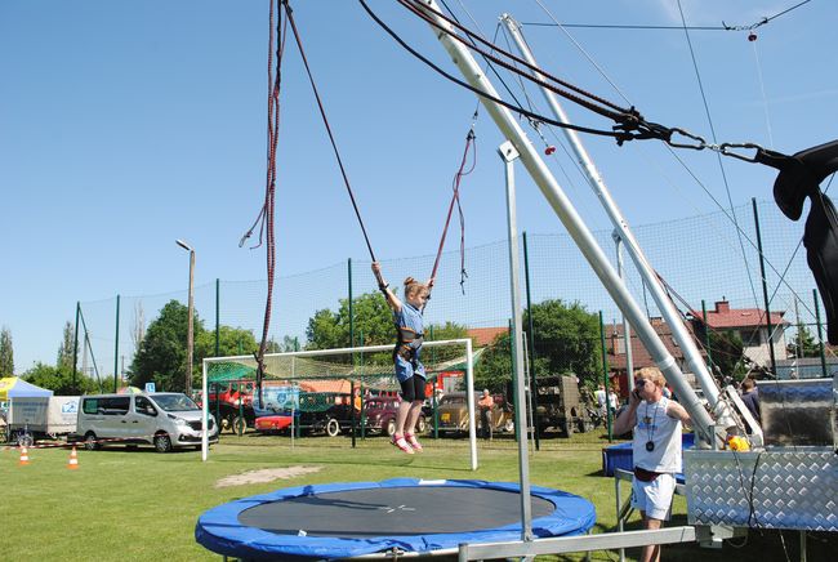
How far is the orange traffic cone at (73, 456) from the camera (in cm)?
969.5
